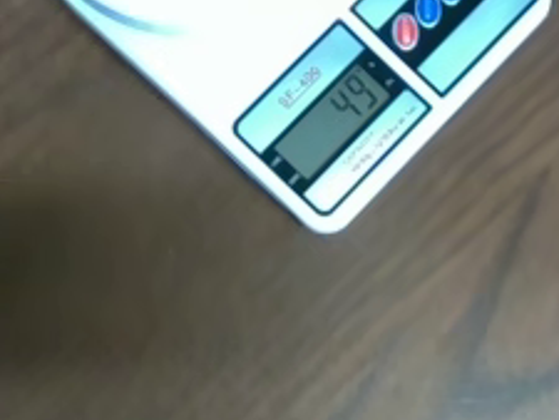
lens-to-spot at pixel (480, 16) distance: 35.8 cm
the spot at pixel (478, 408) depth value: 32.7 cm
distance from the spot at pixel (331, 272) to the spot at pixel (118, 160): 10.6 cm
